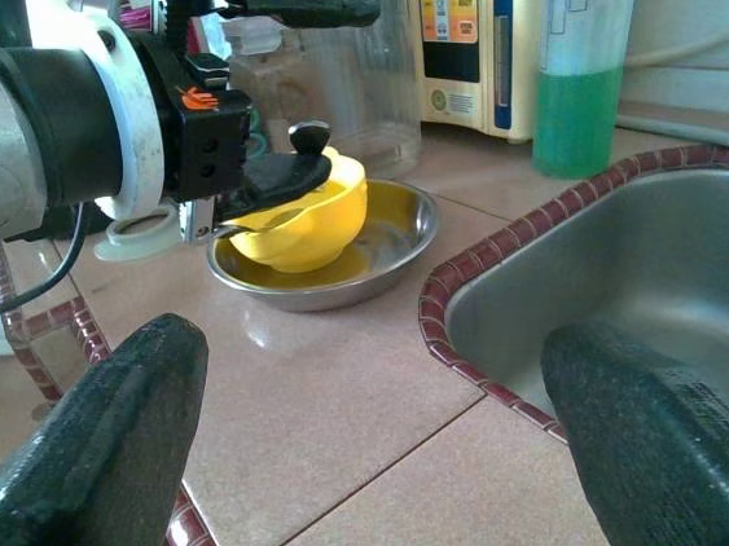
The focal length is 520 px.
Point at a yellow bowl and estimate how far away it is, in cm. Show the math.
Location: (299, 236)
Endpoints: (256, 260), (364, 178)
Span in the image = √((364 − 256)² + (260 − 178)²) = 136 px
Actual span ≈ 9.0 cm
Depth = focal length × actual span ÷ span in the image = 520 × 9.0 ÷ 136 = 34.4 cm
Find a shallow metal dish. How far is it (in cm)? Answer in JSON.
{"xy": [400, 227], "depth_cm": 37.9}
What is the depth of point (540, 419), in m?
0.233
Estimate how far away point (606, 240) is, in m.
0.426
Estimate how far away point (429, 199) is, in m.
0.362
